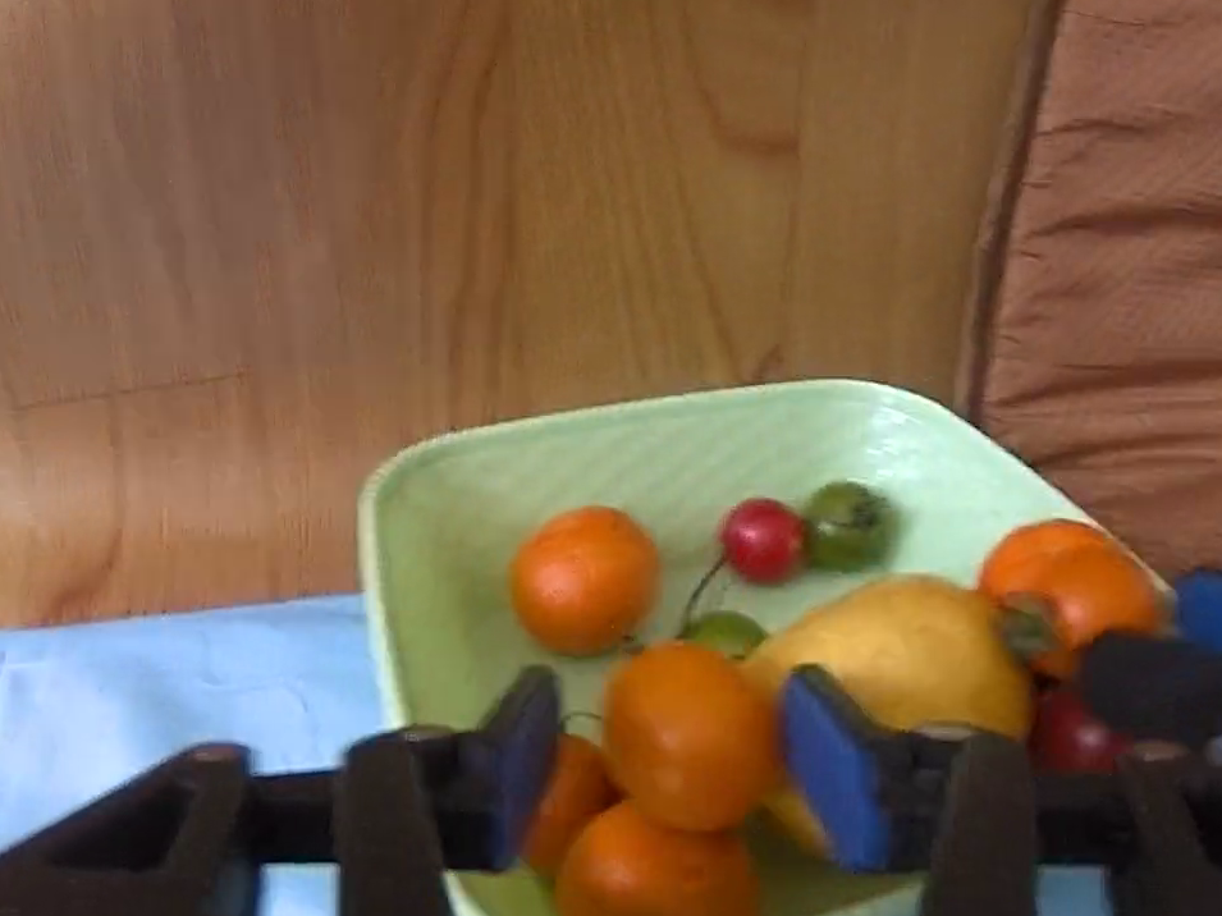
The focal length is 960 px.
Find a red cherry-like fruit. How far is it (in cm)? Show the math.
Pixel: (760, 534)
Opposite edges: (762, 498), (762, 585)
Span in pixels = 585 - 498 = 87 px
Actual span ~ 2.6 cm
Depth = focal length * actual span / span in pixels = 960 * 2.6 / 87 = 28.7 cm
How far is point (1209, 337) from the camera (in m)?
0.35
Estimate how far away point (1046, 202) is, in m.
0.30
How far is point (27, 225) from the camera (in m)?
0.23
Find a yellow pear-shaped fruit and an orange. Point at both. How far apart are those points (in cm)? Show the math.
Yellow pear-shaped fruit: pixel (897, 655), depth ~ 17.3 cm
Orange: pixel (687, 734), depth ~ 15.7 cm
Offset in the image plane ~ 4.1 cm
Depth offset = 17.3 - 15.7 = 1.6 cm
Distance = sqrt(offset in the image plane**2 + depth offset**2) = sqrt(4.1**2 + 1.6**2) = 4.4 cm
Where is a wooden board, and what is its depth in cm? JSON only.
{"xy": [211, 36], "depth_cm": 21.3}
